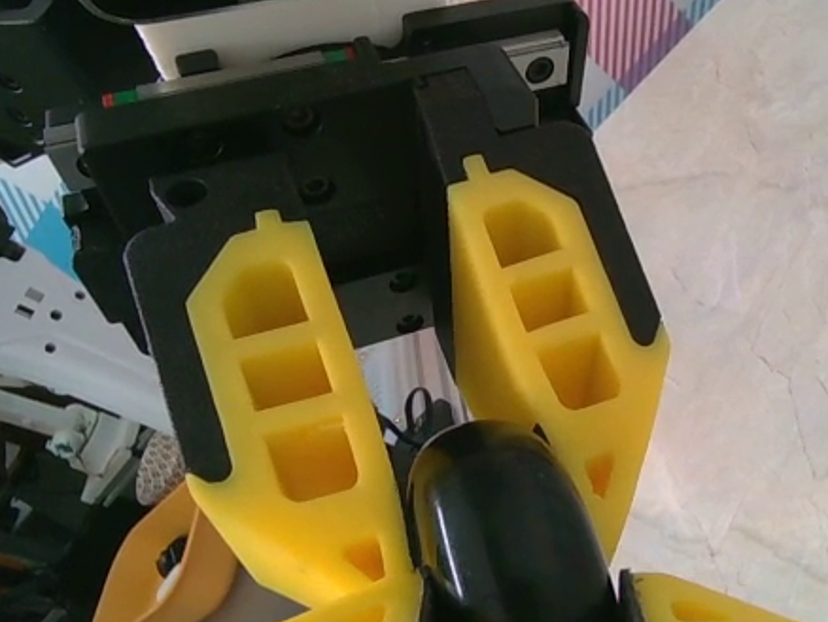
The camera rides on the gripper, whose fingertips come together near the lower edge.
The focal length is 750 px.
> The charging case seen at (x=509, y=541) - up or down from the gripper's centerline in the wrist image?
up
